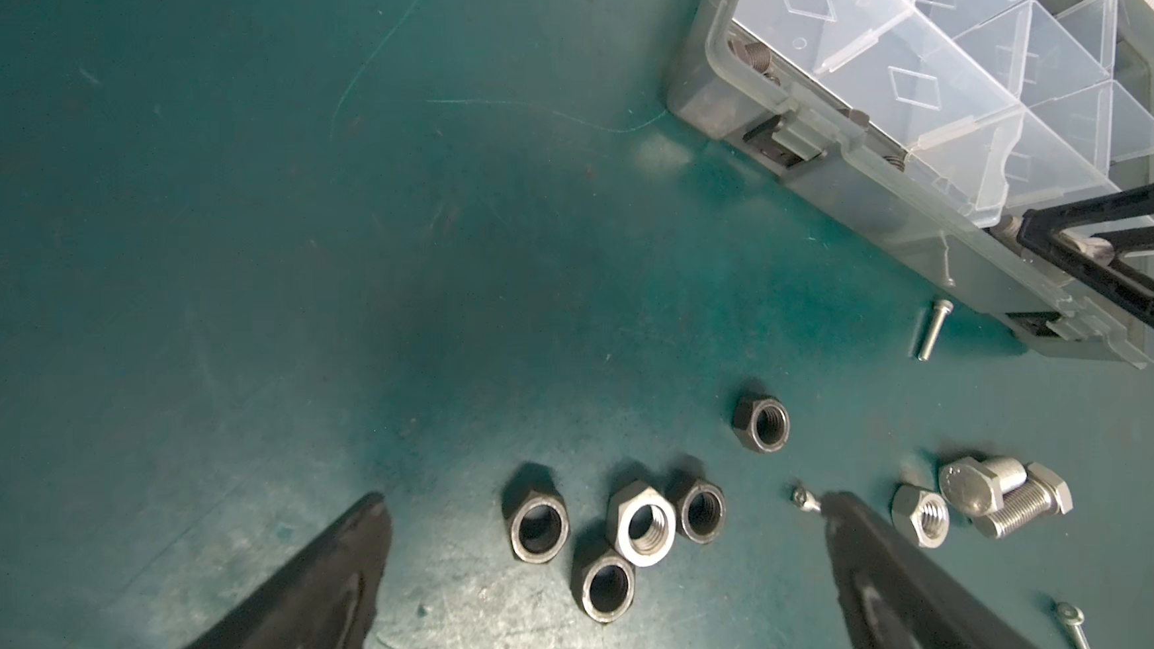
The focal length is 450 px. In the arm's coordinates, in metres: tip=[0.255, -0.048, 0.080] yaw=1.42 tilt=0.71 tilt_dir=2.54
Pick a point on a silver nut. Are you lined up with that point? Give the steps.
Silver nut: at (636, 501)
Spot straight below the gripper: (526, 456)
Offset right in the image ~ 0.039 m
Offset up in the image ~ -0.015 m
Image right, in the arm's axes = (cos(yaw), sin(yaw)) = (cos(1.42), sin(1.42)) = (0.150, 0.989)
Image up, in the arm's axes = (-sin(yaw), cos(yaw)) = (-0.989, 0.150)
Move = offset right * image right + offset up * image up = 0.039 * (0.150, 0.989) + (-0.015) * (-0.989, 0.150) = (0.021, 0.036) m
New position = tip + move = (0.255, -0.048) + (0.021, 0.036) = (0.276, -0.012) m
Distance to move = sqrt(0.021**2 + 0.036**2) = 0.042 m
Lined up (within 0.02 m)? 0.042 >= 0.02, so no
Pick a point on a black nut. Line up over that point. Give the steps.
Black nut: at (760, 421)
Spot straight below the gripper: (526, 456)
Offset right in the image ~ 0.101 m
Offset up in the image ~ 0.007 m
Image right, in the arm's axes = (cos(yaw), sin(yaw)) = (cos(1.42), sin(1.42)) = (0.150, 0.989)
Image up, in the arm's axes = (-sin(yaw), cos(yaw)) = (-0.989, 0.150)
Move = offset right * image right + offset up * image up = 0.101 * (0.150, 0.989) + 0.007 * (-0.989, 0.150) = (0.008, 0.101) m
New position = tip + move = (0.255, -0.048) + (0.008, 0.101) = (0.263, 0.053) m
Distance to move = sqrt(0.008**2 + 0.101**2) = 0.101 m
Lined up to begin with (within 0.02 m)? 0.101 >= 0.02, so no
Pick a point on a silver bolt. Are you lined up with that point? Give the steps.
Silver bolt: at (941, 308)
Spot straight below the gripper: (526, 456)
Offset right in the image ~ 0.231 m
Offset up in the image ~ 0.057 m
Image right, in the arm's axes = (cos(yaw), sin(yaw)) = (cos(1.42), sin(1.42)) = (0.150, 0.989)
Image up, in the arm's axes = (-sin(yaw), cos(yaw)) = (-0.989, 0.150)
Move = offset right * image right + offset up * image up = 0.231 * (0.150, 0.989) + 0.057 * (-0.989, 0.150) = (-0.022, 0.237) m
New position = tip + move = (0.255, -0.048) + (-0.022, 0.237) = (0.233, 0.189) m
Distance to move = sqrt((-0.022)**2 + 0.237**2) = 0.238 m
Lined up (within 0.02 m)? 0.238 >= 0.02, so no
